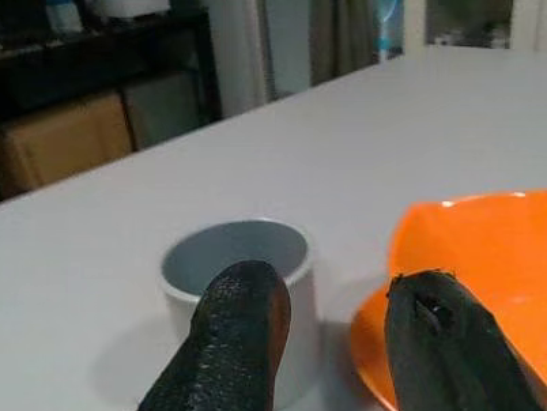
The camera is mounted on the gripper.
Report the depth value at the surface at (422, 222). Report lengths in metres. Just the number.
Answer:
0.340
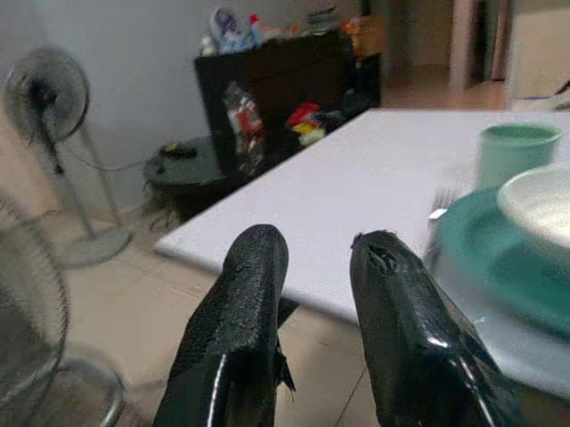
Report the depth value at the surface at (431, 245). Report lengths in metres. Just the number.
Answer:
0.375
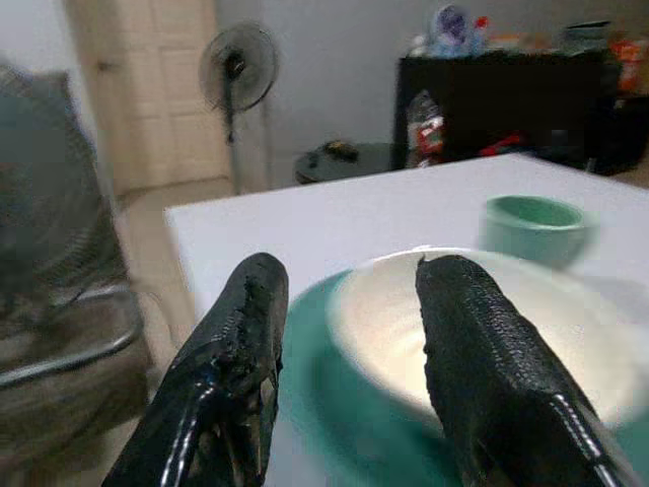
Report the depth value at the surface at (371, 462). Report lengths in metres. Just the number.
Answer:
0.210
